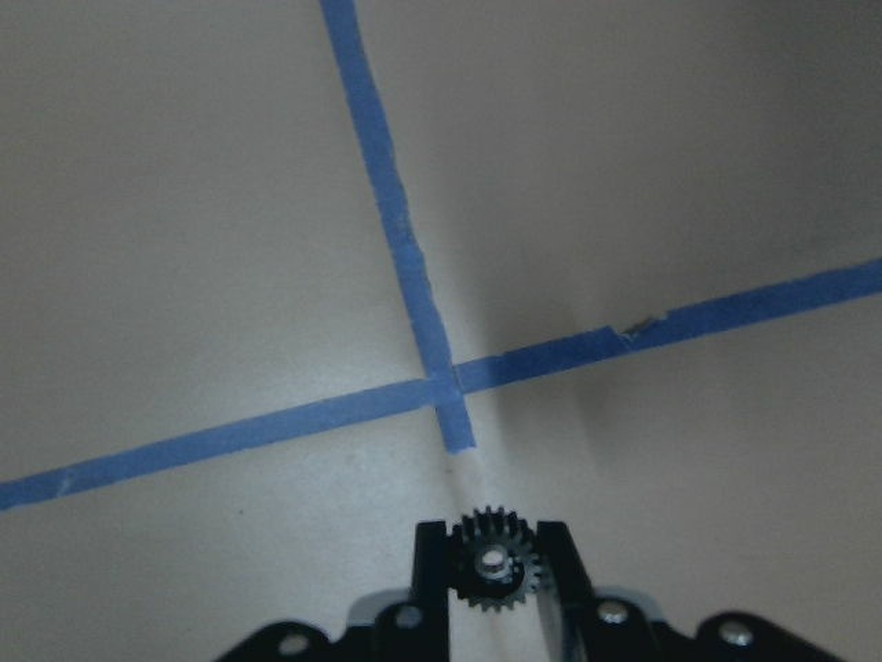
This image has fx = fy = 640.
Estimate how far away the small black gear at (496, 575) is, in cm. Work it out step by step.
True span ≈ 2.2 cm
Edge pixels: (493, 512), (499, 609)
Span in pixels = sqrt((499 - 493)^2 + (609 - 512)^2) = 97 px
Depth = focal length * true span / span in pixels = 640 * 2.2 / 97 = 14.5 cm
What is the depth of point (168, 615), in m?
0.227
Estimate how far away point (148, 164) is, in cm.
20.2
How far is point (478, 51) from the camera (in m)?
0.186
